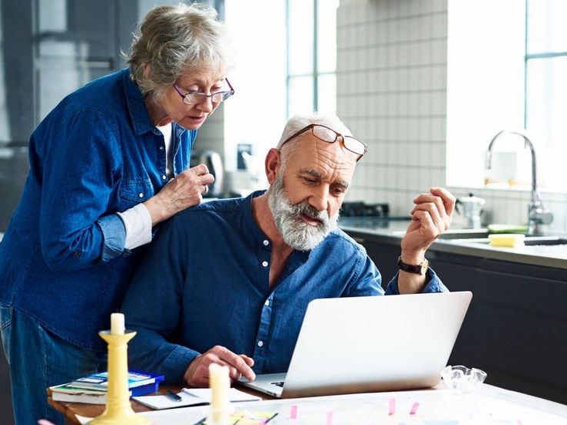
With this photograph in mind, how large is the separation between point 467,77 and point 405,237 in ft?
10.1

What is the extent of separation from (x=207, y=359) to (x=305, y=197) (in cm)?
45

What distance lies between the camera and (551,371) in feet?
11.5

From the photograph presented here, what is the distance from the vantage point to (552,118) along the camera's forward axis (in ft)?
16.4

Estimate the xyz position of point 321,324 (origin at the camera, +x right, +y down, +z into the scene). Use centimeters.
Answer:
(6, 19, 171)

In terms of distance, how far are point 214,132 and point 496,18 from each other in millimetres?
3403

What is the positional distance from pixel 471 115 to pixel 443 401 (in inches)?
134

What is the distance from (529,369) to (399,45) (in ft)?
7.45

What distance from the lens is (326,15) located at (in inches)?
288

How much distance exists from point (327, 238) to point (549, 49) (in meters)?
3.09

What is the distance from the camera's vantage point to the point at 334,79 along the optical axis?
720 cm

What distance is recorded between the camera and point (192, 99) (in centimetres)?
216

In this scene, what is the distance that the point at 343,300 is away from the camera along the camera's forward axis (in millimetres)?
1715

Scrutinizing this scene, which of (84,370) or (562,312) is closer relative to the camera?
(84,370)

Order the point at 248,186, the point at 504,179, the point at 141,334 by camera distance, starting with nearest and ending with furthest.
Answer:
the point at 141,334 < the point at 504,179 < the point at 248,186

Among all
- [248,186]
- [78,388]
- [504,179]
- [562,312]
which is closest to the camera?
[78,388]

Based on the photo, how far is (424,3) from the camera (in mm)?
5155

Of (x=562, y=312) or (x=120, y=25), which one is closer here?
(x=562, y=312)

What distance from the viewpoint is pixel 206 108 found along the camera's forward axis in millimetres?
2188

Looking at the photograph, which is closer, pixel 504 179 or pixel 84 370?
pixel 84 370

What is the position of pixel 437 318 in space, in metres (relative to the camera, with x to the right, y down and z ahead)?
(0.28, 0.19, 1.84)

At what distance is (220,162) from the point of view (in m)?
7.53

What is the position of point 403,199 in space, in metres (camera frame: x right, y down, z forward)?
(0.64, -0.07, 5.43)
